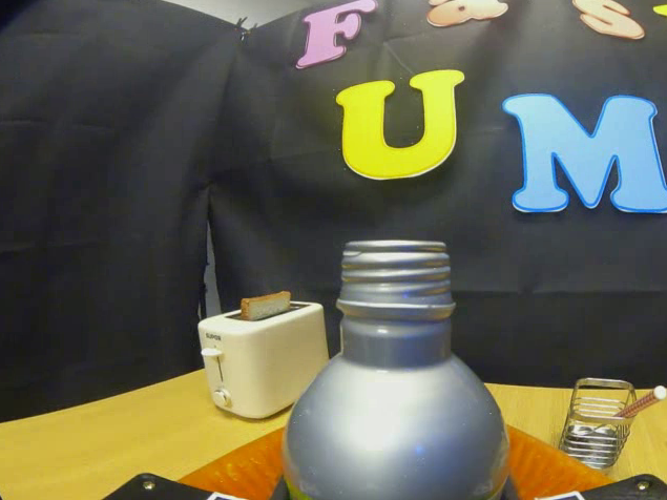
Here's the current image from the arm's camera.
Of the white toaster at (262, 357) and the bottle at (394, 441), which has the smaller depth?
a. the white toaster
b. the bottle
b. the bottle
How far is pixel (287, 103) located from the orange coaster at (551, 473)?
a. 149.2 cm
b. 101.3 cm
c. 68.7 cm
b. 101.3 cm
Is the camera more than 40 cm away from pixel (143, 379)?
a. Yes
b. No
a. Yes
What is the distance between the camera and the orange coaster at (551, 473)?
a. 1.4 cm
b. 6.8 cm
c. 3.1 cm
b. 6.8 cm
Pixel (597, 143) — depth?
a. 25.0 cm
b. 47.0 cm
c. 13.3 cm
b. 47.0 cm
